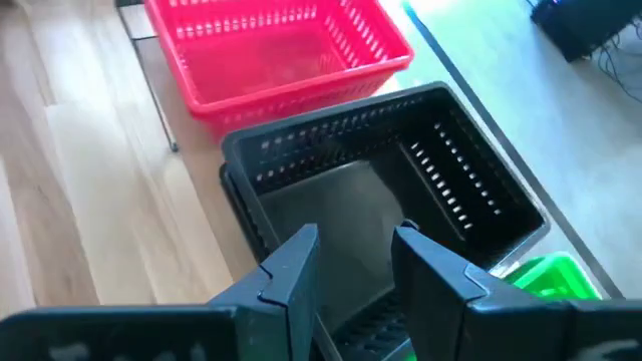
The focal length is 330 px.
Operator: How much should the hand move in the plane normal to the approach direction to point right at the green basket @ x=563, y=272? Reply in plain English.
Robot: You'd move 12.3 cm to the right and 5.6 cm down.
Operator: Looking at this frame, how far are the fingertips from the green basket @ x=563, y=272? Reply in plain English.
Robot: Roughly 14.6 cm.
